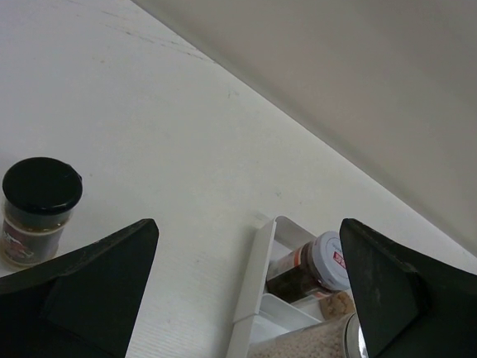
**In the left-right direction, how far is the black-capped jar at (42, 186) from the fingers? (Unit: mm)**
Left 124 mm

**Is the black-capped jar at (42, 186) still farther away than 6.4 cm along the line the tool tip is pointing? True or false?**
False

